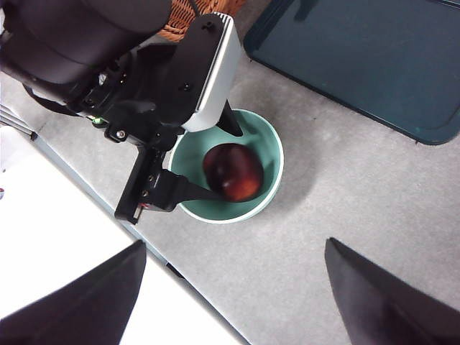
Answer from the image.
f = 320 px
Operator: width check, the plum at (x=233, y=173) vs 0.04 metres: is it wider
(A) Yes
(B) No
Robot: A
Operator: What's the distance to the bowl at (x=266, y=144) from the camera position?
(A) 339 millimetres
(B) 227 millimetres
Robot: A
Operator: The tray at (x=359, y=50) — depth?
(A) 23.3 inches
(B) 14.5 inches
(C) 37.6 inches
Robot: B
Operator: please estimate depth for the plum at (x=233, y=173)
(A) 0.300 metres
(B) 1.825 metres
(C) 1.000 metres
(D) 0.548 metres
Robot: A
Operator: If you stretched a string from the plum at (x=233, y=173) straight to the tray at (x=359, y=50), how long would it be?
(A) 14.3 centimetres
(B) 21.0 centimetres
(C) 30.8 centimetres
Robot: B
